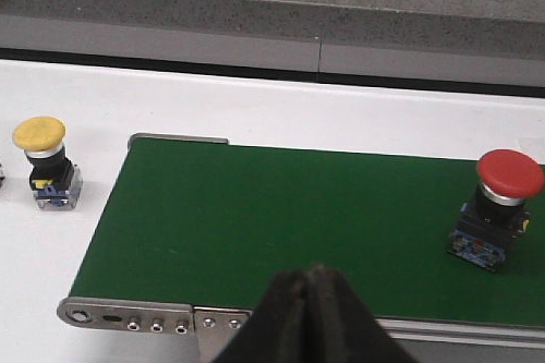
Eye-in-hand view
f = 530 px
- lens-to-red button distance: 0.319m
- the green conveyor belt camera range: 0.370m
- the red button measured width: 0.037m
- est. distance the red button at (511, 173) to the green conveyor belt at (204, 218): 0.201m
